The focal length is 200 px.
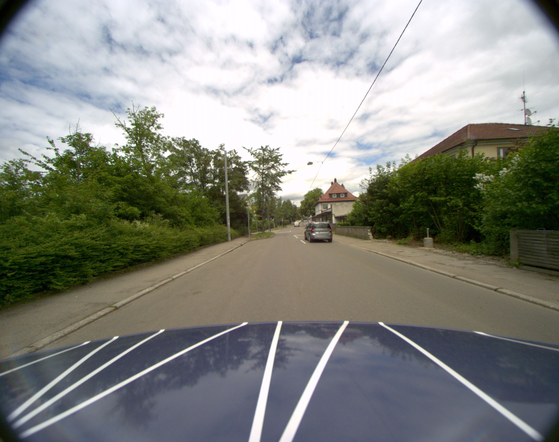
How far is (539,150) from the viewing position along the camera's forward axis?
4735 millimetres

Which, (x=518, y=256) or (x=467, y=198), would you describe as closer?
(x=518, y=256)

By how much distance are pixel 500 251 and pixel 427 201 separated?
5791 millimetres

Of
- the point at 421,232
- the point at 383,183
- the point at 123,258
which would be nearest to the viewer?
the point at 123,258

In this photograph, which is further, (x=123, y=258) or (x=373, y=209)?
(x=373, y=209)

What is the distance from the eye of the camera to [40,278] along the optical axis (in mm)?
4566

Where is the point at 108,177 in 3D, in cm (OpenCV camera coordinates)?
(-856, -227, 974)

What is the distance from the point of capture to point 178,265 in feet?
29.7

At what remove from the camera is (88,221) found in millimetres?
6239

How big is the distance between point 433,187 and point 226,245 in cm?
1483

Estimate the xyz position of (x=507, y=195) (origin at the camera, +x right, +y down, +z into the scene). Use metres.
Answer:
(6.19, -0.76, 5.35)

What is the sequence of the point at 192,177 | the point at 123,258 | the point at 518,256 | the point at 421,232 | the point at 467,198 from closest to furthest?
the point at 518,256, the point at 123,258, the point at 467,198, the point at 421,232, the point at 192,177

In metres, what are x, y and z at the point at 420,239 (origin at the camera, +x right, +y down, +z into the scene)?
(8.99, 1.02, 12.62)

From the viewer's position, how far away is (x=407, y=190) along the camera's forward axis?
12.0 meters

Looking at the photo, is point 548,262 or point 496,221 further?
point 496,221

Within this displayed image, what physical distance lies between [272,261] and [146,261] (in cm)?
525

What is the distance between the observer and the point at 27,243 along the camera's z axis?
4504 mm

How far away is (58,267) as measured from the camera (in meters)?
4.76

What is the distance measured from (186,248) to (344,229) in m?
14.8

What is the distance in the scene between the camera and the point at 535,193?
493 centimetres

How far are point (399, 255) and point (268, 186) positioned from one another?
19.0 m

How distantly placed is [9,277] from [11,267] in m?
0.20

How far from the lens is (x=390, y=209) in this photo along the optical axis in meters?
13.8
